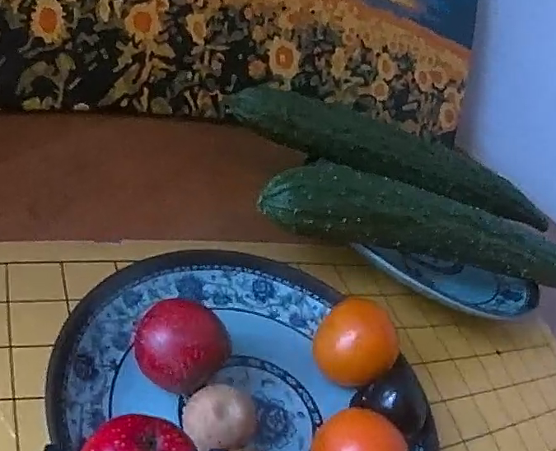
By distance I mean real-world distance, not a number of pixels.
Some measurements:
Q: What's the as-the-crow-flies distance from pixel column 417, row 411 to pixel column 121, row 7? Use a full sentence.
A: In the real scene, pixel column 417, row 411 and pixel column 121, row 7 are separated by 287 millimeters, point to point.
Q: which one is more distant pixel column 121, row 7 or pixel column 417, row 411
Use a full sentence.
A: For pixel column 121, row 7 versus pixel column 417, row 411, the deeper object is pixel column 121, row 7.
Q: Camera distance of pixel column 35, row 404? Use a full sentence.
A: As far as I can tell, pixel column 35, row 404 is 143 millimeters from the camera.
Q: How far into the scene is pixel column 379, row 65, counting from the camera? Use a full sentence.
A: The distance from the camera to pixel column 379, row 65 comes out to 419 millimeters.
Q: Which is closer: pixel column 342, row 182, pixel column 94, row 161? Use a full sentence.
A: Between pixel column 342, row 182 and pixel column 94, row 161, the one more in the foreground is pixel column 342, row 182.
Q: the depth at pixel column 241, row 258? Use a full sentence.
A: The depth of pixel column 241, row 258 is 218 millimeters.
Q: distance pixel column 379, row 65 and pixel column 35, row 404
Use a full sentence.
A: The Euclidean distance from pixel column 379, row 65 to pixel column 35, row 404 measures 380 millimeters.
